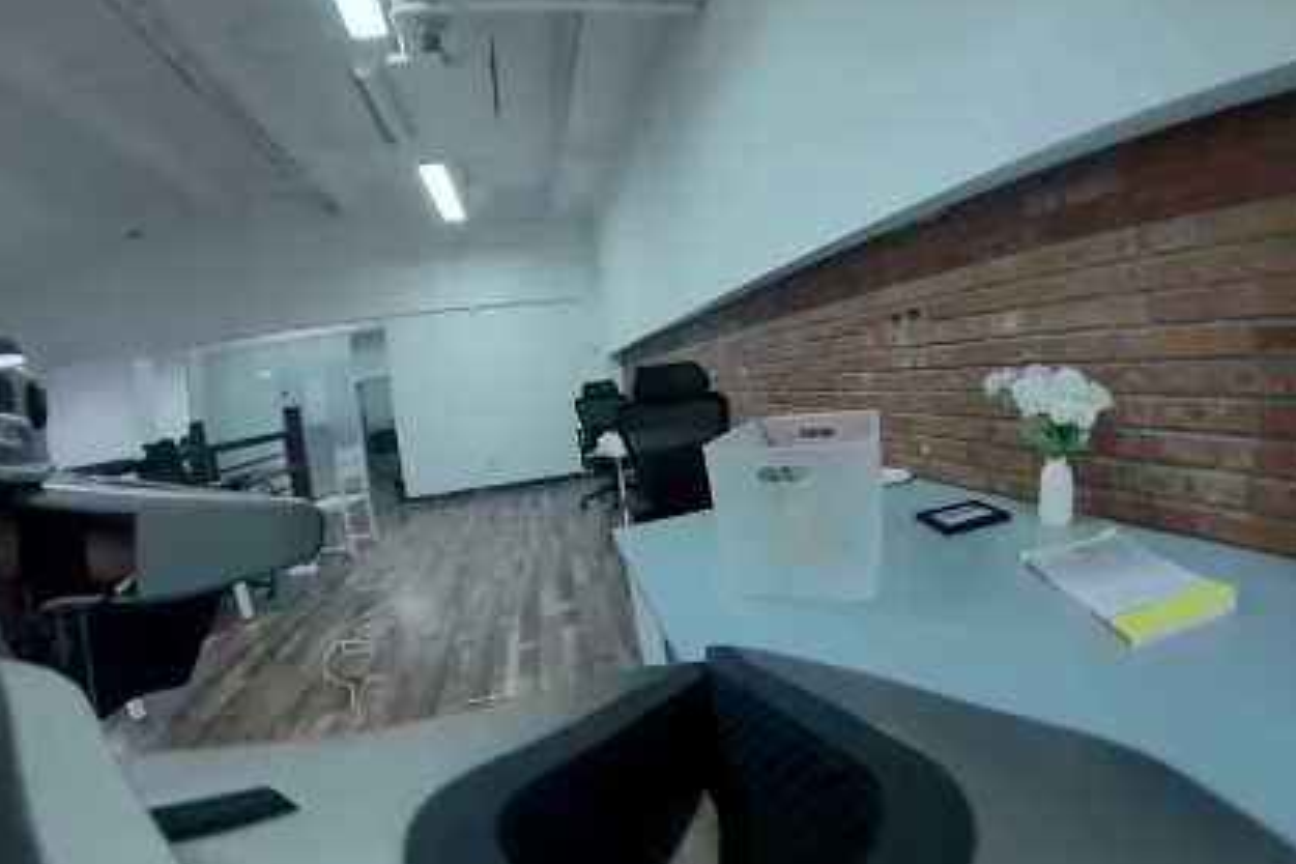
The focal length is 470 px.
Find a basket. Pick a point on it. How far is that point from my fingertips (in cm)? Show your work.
Where the fingertips would meet: pixel (685, 630), depth: about 10.7 cm
Basket: pixel (803, 508), depth: about 62.0 cm
Forward = object depth - fingertip depth = 62.0 - 10.7 = 51.3 cm
Right of the fingertips: about 12.7 cm
Down from the fingertips: about 8.0 cm
Total distance = sqrt(forward^2 + right^2 + down^2) = sqrt(51.3^2 + 12.7^2 + 8.0^2) = 53.5 cm
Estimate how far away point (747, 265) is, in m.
1.705
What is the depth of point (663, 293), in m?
2.763
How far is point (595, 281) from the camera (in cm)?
488.7
